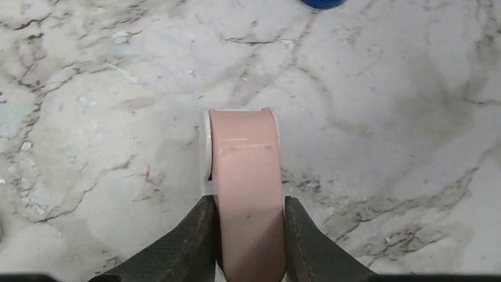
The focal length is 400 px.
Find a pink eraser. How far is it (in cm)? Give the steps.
Pixel: (243, 151)
Edges: (215, 203), (283, 201)
Apparent size = sqrt((283 - 215)^2 + (203 - 201)^2) = 68 px
Actual size: about 2.3 cm
Distance = focal length * actual size / apparent size = 400 * 2.3 / 68 = 13.5 cm
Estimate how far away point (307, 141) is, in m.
0.206
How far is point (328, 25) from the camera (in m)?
0.209
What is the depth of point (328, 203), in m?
0.207
